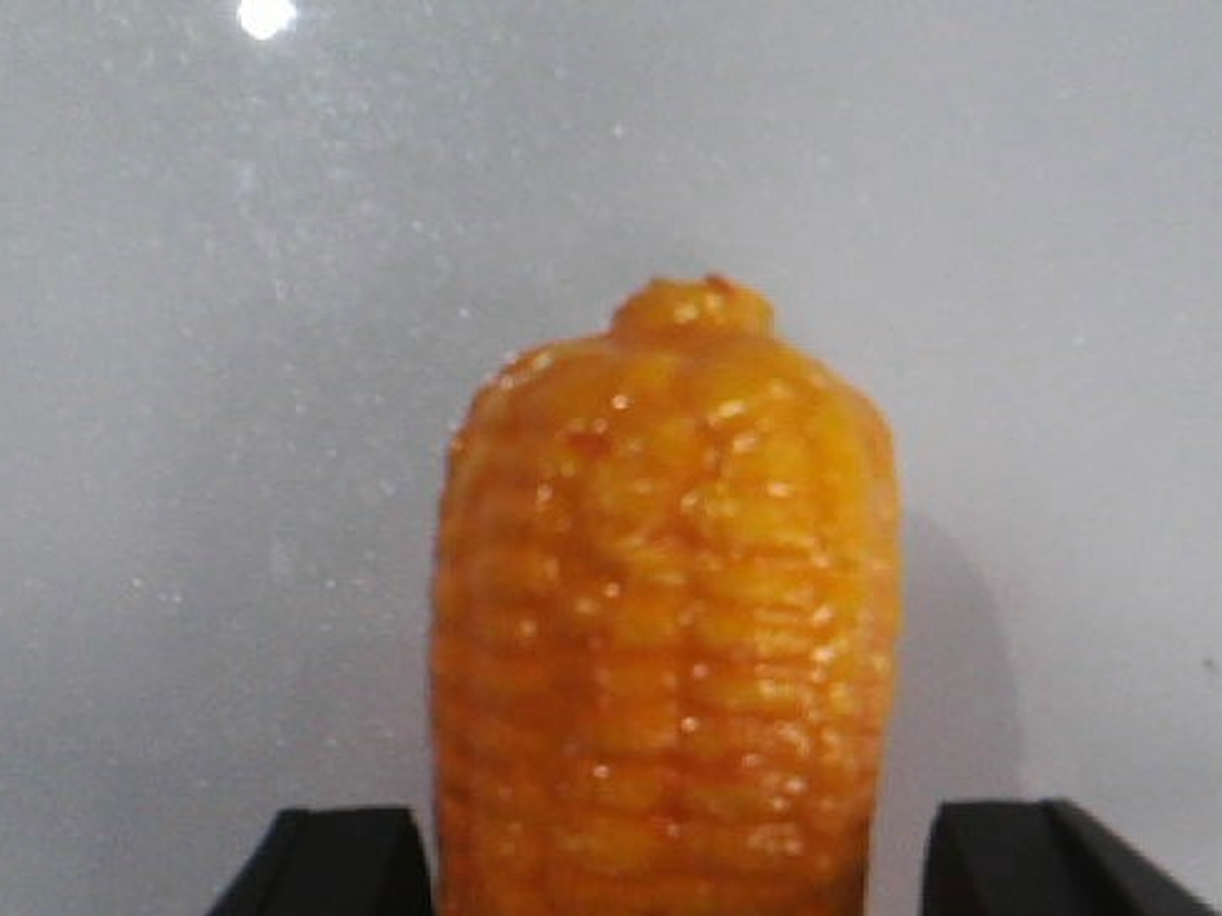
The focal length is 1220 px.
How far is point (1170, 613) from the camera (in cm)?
14.1
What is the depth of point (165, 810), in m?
0.149
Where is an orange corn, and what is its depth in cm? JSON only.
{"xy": [660, 797], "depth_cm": 9.6}
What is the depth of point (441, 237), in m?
0.147
